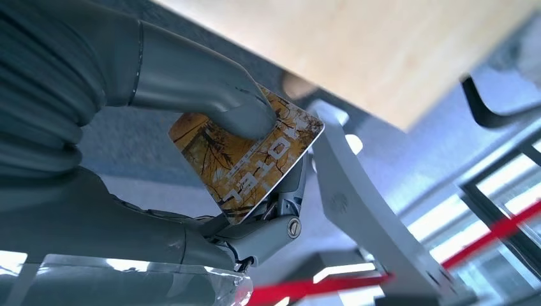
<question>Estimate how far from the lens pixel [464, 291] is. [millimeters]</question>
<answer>approximately 992 mm</answer>
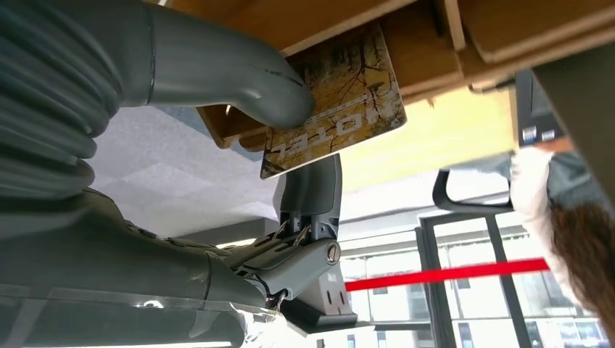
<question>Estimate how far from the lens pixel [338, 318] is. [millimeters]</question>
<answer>approximately 1209 mm</answer>
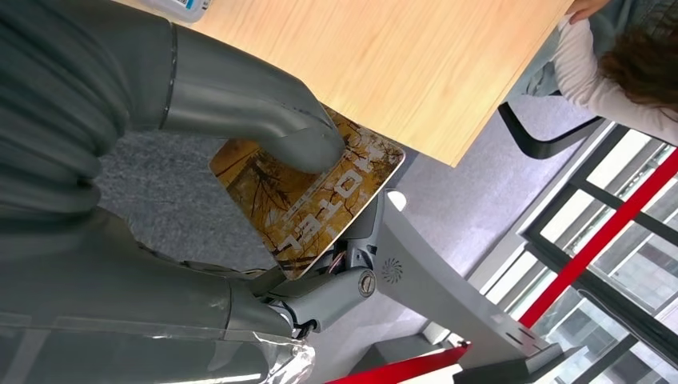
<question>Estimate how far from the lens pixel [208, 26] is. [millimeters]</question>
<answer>approximately 293 mm</answer>
